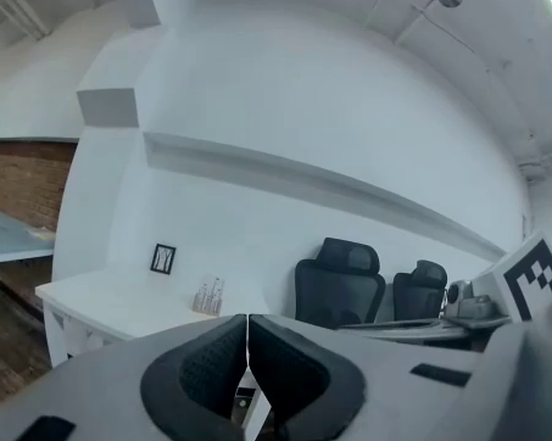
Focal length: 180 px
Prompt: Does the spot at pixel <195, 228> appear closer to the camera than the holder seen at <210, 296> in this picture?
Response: no

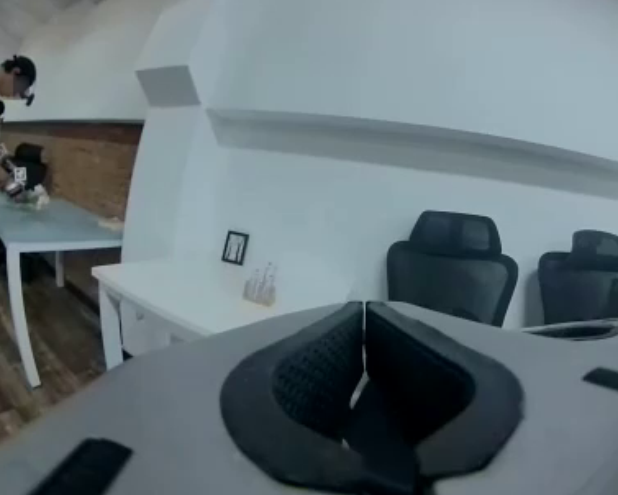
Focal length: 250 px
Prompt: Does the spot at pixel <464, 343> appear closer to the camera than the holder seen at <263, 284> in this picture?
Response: yes

